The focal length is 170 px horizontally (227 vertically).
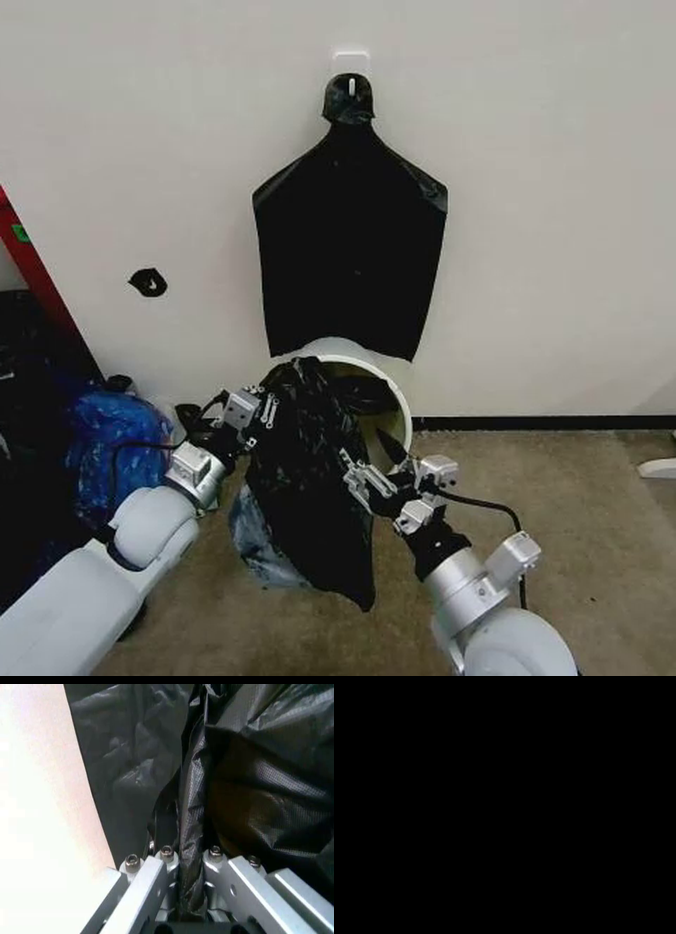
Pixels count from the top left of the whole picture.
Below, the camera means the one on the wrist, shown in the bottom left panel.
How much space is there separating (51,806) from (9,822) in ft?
0.160

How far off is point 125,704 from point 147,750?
0.203ft

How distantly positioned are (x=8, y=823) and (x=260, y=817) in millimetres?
284

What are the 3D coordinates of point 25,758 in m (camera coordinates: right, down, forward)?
(-0.180, -0.050, 0.216)

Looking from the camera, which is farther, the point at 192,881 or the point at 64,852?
the point at 64,852

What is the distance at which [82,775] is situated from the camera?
250 millimetres

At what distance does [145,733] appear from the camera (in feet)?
0.888

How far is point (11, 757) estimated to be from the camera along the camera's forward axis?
21.0cm

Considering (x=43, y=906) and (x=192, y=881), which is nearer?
(x=192, y=881)

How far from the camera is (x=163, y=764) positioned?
0.962 ft

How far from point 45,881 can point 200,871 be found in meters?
0.253

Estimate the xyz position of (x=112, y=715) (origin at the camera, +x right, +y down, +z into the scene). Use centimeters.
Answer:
(-7.1, -9.6, 22.7)

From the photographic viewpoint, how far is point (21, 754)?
214mm

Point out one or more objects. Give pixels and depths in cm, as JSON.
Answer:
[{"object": "bag", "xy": [250, 788], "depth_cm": 9.8}]

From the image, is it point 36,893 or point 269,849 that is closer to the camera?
point 269,849

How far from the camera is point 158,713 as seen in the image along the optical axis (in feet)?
0.905

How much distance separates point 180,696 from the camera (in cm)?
27.8

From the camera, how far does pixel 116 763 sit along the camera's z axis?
0.244m
